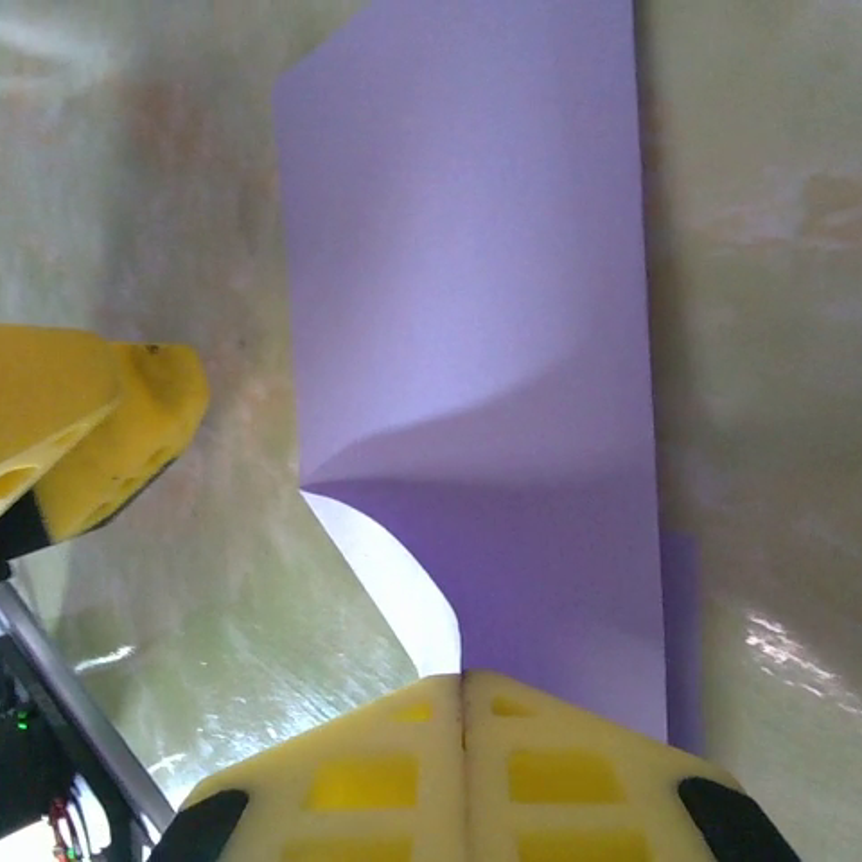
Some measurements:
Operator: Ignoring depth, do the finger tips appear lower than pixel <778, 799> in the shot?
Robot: no
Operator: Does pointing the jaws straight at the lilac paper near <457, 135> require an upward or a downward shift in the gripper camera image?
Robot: up
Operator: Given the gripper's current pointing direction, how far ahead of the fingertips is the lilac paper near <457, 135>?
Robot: 0.073 m
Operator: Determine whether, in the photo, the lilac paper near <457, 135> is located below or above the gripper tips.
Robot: above
